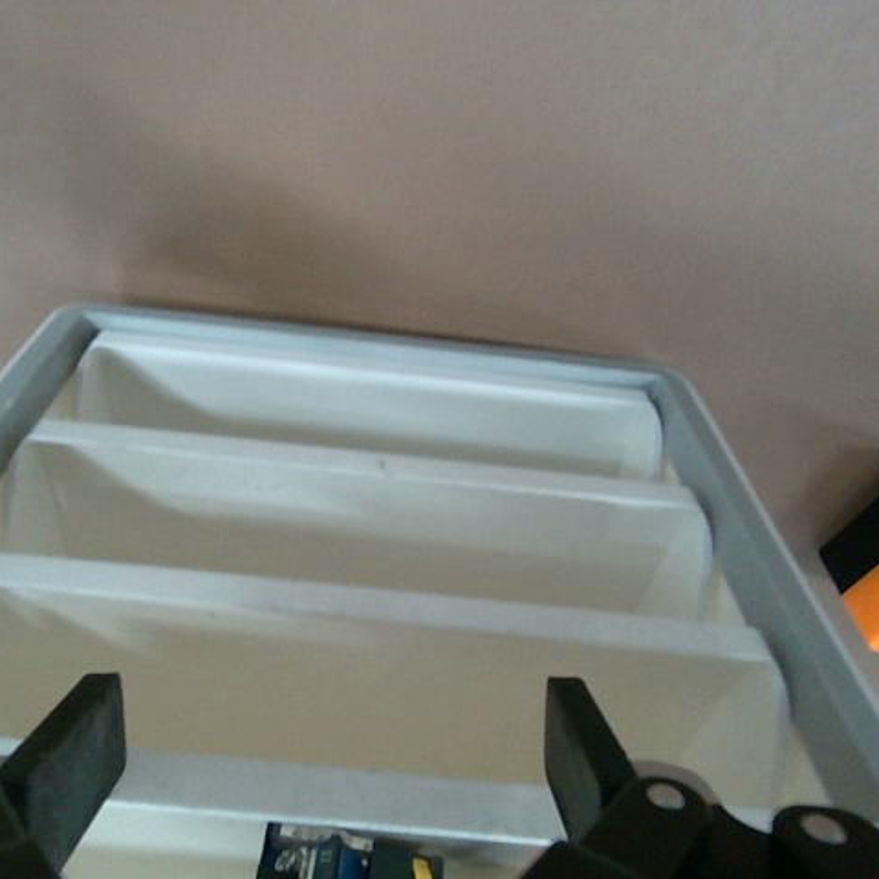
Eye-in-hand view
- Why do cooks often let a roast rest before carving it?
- Resting helps the meat hold on to more of its juices when it's cut.
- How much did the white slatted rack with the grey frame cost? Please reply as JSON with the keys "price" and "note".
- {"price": null, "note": "The photo doesn't show what it cost, so I can't tell."}
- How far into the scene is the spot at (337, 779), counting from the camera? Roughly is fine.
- 6 inches
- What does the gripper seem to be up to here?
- It may be reaching toward the small dark item with blue and yellow parts at the bottom of the view, though a single photo can't confirm that.
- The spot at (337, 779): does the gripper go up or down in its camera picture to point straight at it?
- down
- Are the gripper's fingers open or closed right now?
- Open, with a wide gap.
